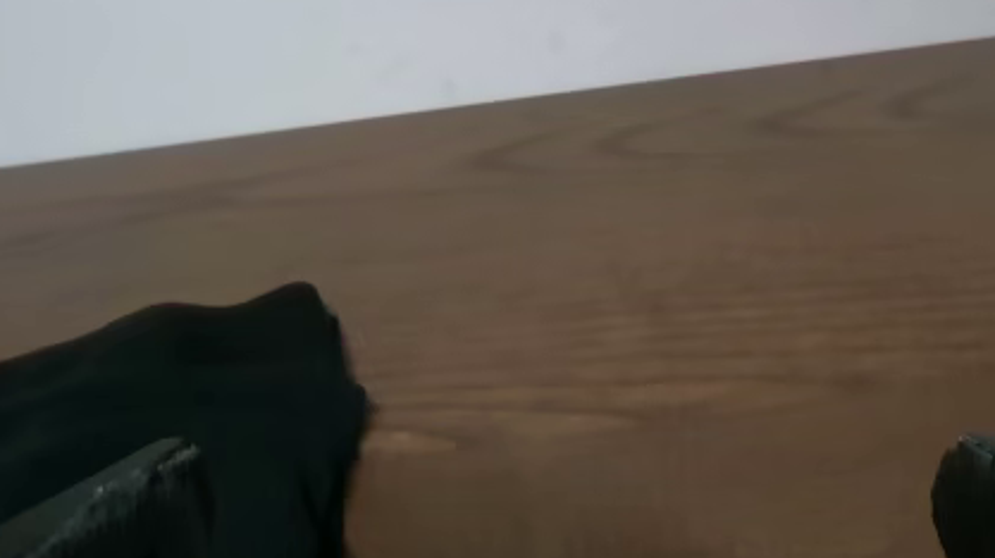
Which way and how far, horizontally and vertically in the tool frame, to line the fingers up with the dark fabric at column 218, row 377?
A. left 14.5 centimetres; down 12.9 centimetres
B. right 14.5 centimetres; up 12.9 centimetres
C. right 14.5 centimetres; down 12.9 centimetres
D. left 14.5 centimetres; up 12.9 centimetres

A

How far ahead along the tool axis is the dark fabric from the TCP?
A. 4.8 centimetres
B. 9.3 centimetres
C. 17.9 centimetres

C

